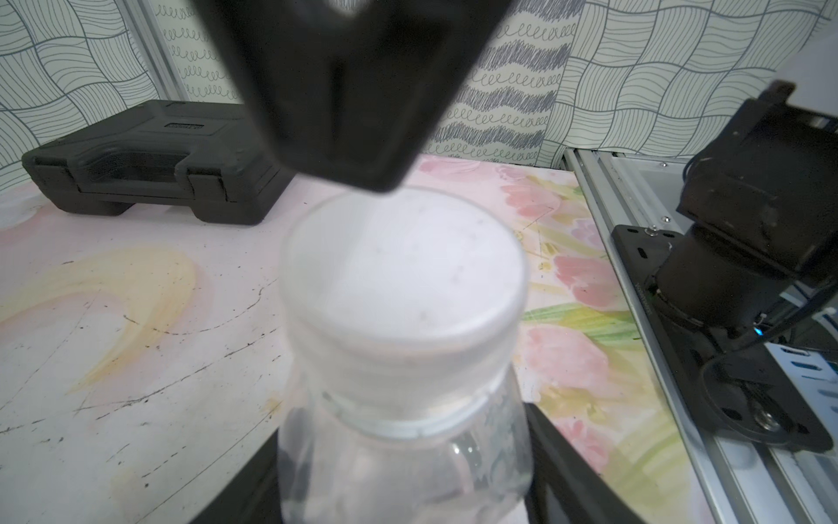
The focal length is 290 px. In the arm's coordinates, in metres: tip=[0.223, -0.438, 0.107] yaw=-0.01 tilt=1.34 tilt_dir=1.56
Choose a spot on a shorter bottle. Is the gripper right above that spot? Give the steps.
Shorter bottle: at (426, 341)
Going straight down, the gripper lands at: (418, 504)
Gap right in the image ~ 0.003 m
Gap up in the image ~ -0.016 m (as if seen from straight overhead; perspective puts the point's pixel above the landing spot)
Image right, in the arm's axes = (cos(yaw), sin(yaw)) = (cos(-0.01), sin(-0.01)) = (1.000, -0.010)
Image up, in the arm's axes = (-sin(yaw), cos(yaw)) = (0.010, 1.000)
Move = gap right * image right + gap up * image up = 0.003 * (1.000, -0.010) + (-0.016) * (0.010, 1.000) = (0.003, -0.016) m
Goal = tip + move = (0.223, -0.438) + (0.003, -0.016) = (0.226, -0.454) m
Distance to move = sqrt(0.003**2 + (-0.016)**2) = 0.016 m
Lined up (within 0.02 m)? 0.016 < 0.02, so yes
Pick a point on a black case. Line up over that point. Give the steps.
Black case: at (176, 153)
Going straight down, the gripper lands at: (418, 504)
Gap right in the image ~ -0.254 m
Gap up in the image ~ 0.267 m
Image right, in the arm's axes = (cos(yaw), sin(yaw)) = (cos(-0.01), sin(-0.01)) = (1.000, -0.010)
Image up, in the arm's axes = (-sin(yaw), cos(yaw)) = (0.010, 1.000)
Move = gap right * image right + gap up * image up = -0.254 * (1.000, -0.010) + 0.267 * (0.010, 1.000) = (-0.251, 0.270) m
Goal = tip + move = (0.223, -0.438) + (-0.251, 0.270) = (-0.028, -0.168) m
Distance to move = sqrt((-0.251)**2 + 0.270**2) = 0.369 m
Lined up to begin with (within 0.02 m)? 0.369 >= 0.02, so no
